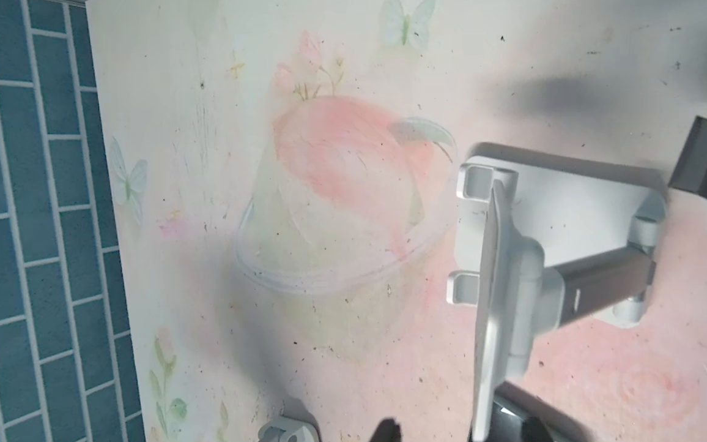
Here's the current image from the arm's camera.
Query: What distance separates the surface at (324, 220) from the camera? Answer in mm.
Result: I'd estimate 346 millimetres.
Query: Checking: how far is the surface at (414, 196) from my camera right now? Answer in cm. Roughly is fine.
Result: I'd estimate 27 centimetres.
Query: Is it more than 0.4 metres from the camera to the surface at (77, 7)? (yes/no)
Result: Yes
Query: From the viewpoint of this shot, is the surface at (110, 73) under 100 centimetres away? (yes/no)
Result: Yes
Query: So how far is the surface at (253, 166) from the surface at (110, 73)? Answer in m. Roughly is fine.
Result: Looks like 0.32 metres.
